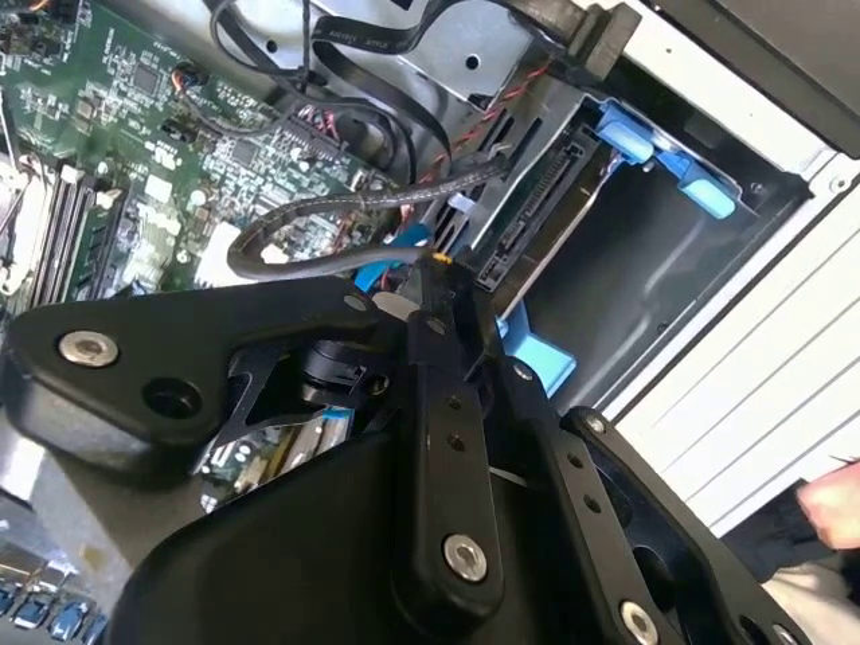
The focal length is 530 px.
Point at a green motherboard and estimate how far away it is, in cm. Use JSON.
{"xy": [151, 198], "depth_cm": 30.7}
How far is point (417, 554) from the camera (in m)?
0.064
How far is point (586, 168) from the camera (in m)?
0.161
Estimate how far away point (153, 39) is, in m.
0.268
